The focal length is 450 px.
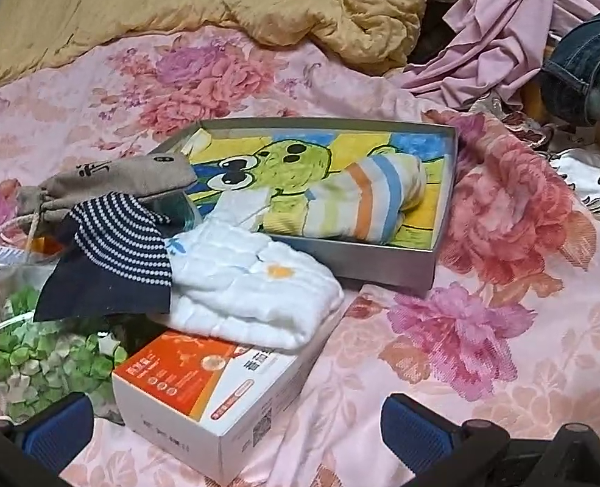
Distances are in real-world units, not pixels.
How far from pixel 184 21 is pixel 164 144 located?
432 millimetres

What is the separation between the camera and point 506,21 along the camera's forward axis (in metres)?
0.538

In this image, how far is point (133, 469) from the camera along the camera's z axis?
208 millimetres

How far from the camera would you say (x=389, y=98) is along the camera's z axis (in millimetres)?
581

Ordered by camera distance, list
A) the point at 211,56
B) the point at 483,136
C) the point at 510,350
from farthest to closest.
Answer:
1. the point at 211,56
2. the point at 483,136
3. the point at 510,350

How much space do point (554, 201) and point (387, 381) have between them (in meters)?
0.182

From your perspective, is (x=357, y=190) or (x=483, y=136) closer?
(x=357, y=190)

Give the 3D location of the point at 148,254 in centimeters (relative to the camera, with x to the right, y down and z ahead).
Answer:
(-8.5, 0.6, 24.7)

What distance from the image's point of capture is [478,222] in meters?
0.349

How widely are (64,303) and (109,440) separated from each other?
8.3 centimetres

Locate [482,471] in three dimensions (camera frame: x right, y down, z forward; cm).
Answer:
(3.5, 4.1, 7.1)

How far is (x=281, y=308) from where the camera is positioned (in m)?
0.240

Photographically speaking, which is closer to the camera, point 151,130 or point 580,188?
point 580,188

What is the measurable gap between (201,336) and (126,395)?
5.4 centimetres

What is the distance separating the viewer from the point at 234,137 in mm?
589

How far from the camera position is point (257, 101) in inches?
27.02

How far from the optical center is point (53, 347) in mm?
231

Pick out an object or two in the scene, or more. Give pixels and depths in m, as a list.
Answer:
- pastel striped sock (367, 197): 0.335 m
- shallow grey tray (385, 264): 0.318 m
- orange-and-white cardboard box (218, 389): 0.209 m
